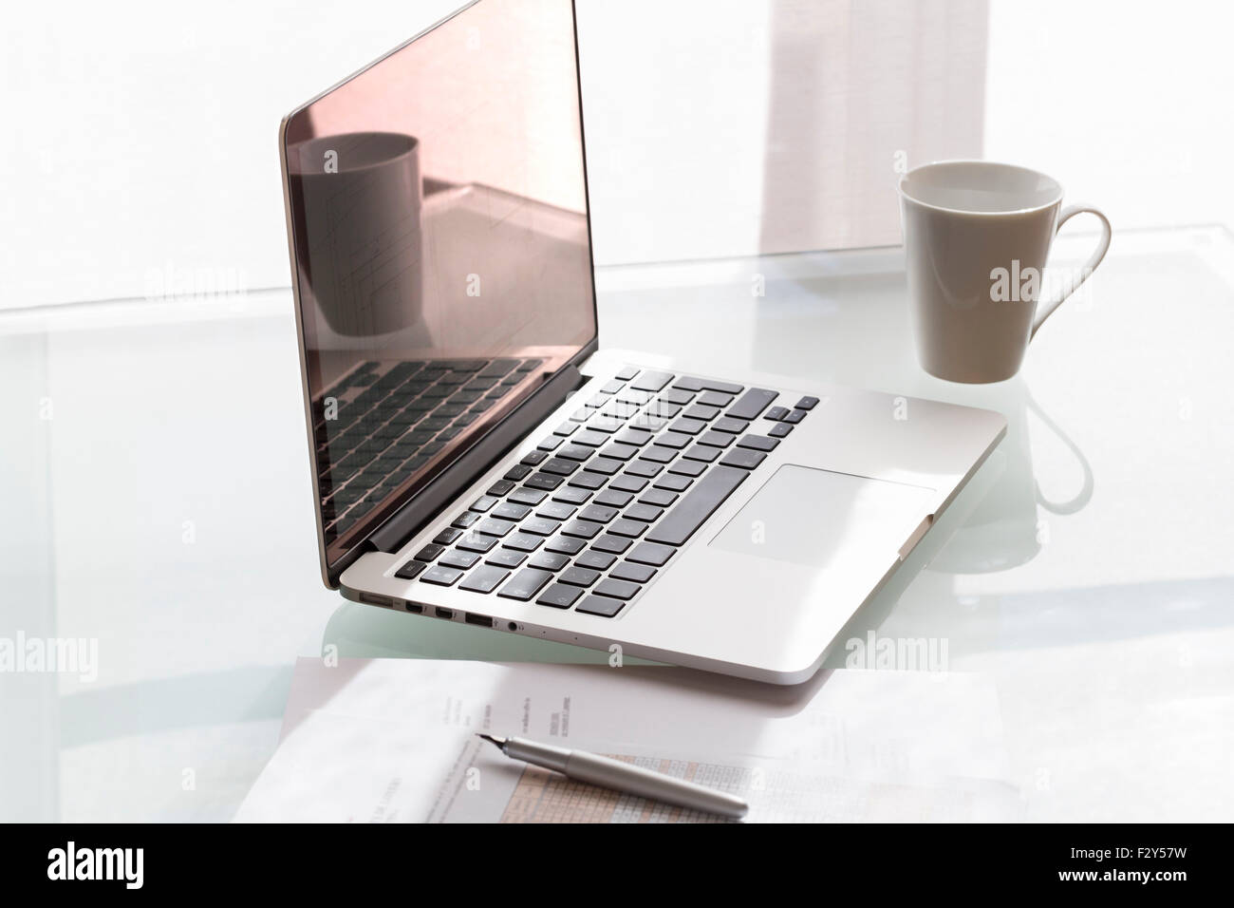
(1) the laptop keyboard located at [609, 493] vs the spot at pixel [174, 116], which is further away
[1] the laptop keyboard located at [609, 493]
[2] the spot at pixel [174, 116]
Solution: 2
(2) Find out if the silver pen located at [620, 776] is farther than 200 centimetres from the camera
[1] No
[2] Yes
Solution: 1
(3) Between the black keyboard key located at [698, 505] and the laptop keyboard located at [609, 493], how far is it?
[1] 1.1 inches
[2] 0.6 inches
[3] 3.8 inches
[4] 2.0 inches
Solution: 4
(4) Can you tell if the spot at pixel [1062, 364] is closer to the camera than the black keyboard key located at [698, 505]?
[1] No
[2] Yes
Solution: 1
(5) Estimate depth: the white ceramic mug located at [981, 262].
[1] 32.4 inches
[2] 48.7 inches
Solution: 2
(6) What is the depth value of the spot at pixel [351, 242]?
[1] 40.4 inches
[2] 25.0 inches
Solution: 1
